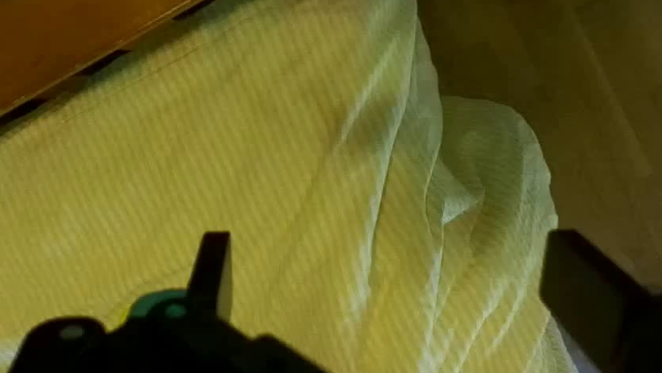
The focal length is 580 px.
Q1. Camera-to-surface at (603, 268) range?
A1. ~0.139 meters

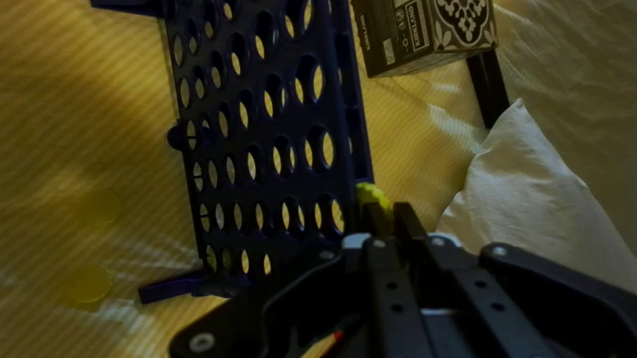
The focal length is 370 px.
Q2. Camera-to-yellow disc at pixel (369, 192) range?
A2. ~0.164 meters

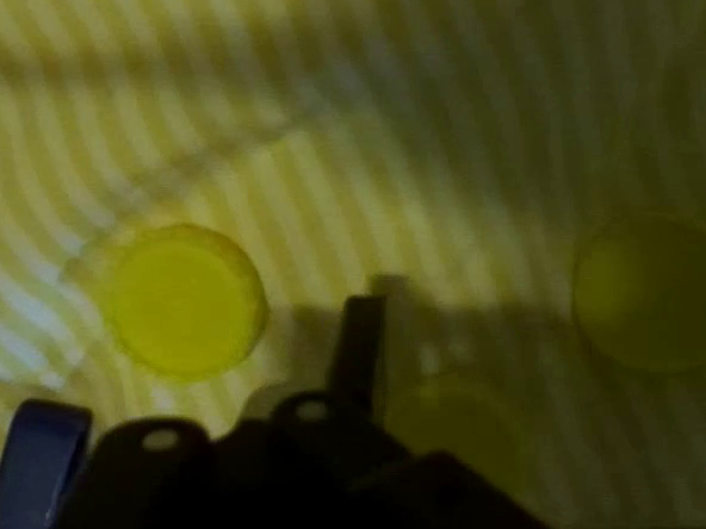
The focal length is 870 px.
Q3. Camera-to-lit yellow disc at pixel (185, 303) range?
A3. ~0.180 meters

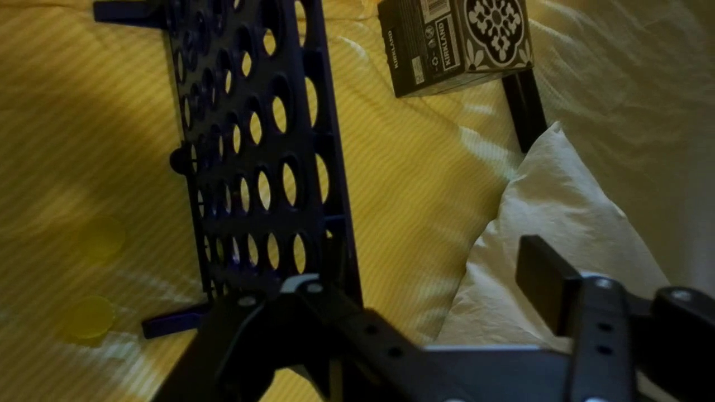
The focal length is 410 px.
Q4. Camera-to-cover at pixel (402, 195) range?
A4. ~0.506 meters

